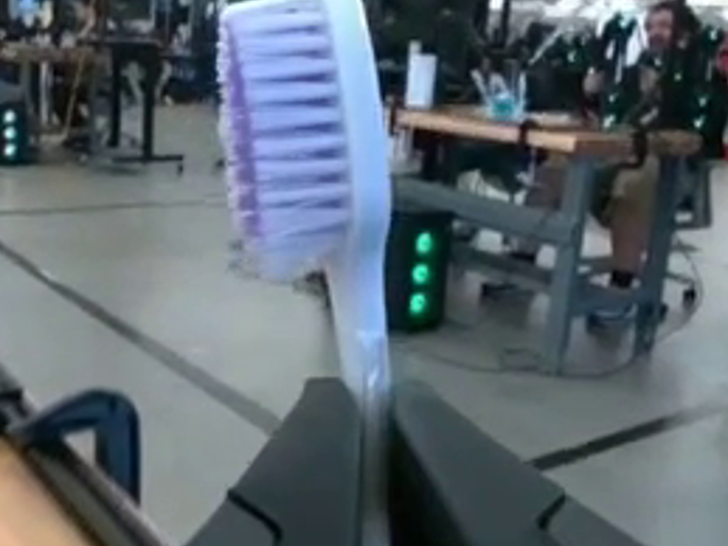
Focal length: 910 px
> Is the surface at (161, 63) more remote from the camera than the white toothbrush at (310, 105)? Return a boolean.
True
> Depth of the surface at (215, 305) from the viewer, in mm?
3670 mm
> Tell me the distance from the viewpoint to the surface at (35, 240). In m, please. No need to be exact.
4.43 m
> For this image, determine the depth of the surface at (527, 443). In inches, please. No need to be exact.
106 in
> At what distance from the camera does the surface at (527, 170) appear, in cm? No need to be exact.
366 cm
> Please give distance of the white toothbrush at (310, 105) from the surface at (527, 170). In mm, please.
3637 mm
